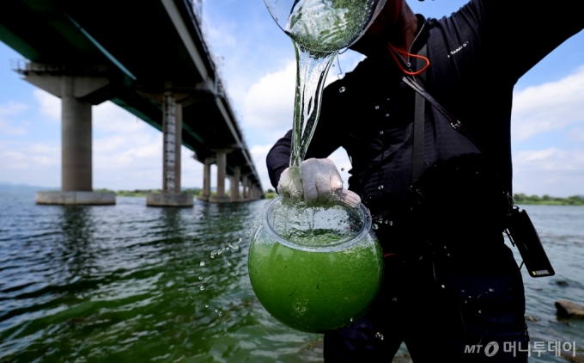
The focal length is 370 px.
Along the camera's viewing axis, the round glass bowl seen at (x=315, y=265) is fifty-four centimetres out.
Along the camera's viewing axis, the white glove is fifty-five centimetres out.
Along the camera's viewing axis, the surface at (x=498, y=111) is sixty-four centimetres out.
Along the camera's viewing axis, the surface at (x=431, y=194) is sixty-four centimetres out.
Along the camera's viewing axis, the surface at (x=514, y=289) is sixty-two centimetres out.
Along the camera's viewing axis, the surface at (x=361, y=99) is seventy-five centimetres out.
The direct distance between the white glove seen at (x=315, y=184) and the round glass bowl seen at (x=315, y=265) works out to twelve centimetres.
